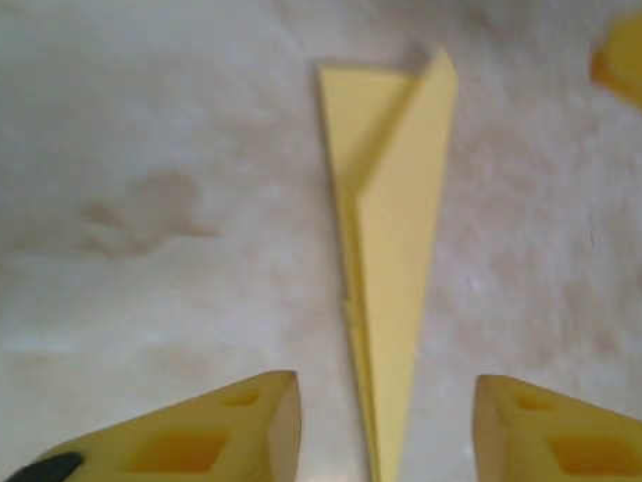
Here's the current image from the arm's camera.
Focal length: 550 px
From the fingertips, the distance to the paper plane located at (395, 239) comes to 14 cm.
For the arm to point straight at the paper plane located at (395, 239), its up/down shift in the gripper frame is 4 cm down.
